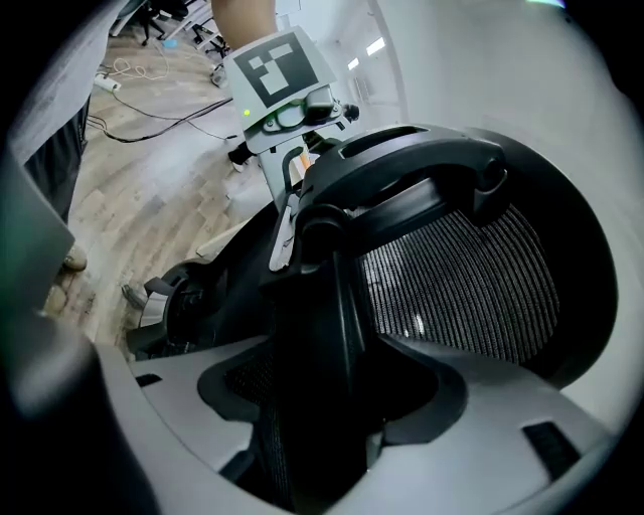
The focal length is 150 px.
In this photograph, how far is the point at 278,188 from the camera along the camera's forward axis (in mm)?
168

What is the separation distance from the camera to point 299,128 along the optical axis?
138 mm

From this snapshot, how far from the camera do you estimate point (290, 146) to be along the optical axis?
149 millimetres

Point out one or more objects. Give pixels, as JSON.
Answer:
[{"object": "mesh", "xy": [455, 285]}]

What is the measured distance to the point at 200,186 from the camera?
1.225 metres

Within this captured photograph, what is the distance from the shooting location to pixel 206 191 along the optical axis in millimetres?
1292

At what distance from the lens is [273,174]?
0.161 meters

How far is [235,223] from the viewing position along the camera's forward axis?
1586 millimetres
